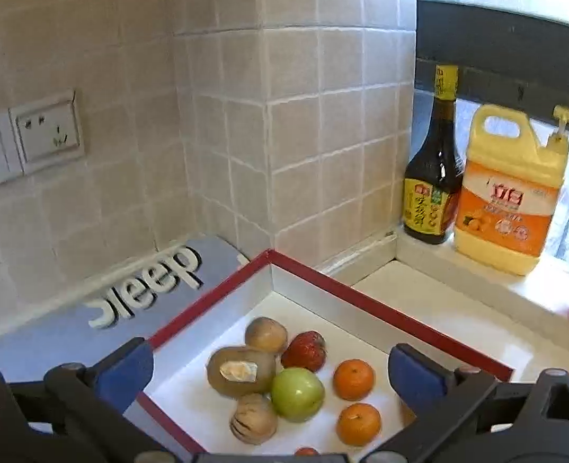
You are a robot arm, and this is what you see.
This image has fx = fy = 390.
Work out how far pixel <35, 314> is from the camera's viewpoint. Depth: 46.0 centimeters.
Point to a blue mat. <70, 326>
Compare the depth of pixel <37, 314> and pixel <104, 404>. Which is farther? Looks like pixel <37, 314>.
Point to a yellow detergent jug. <509, 193>
